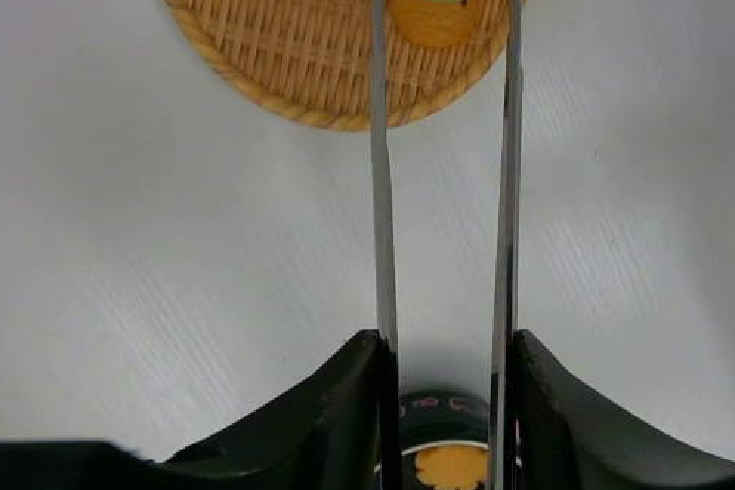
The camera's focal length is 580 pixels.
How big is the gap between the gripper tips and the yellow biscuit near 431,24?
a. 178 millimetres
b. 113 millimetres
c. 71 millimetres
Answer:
a
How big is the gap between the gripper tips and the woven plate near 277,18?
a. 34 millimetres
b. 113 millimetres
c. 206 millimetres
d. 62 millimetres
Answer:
c
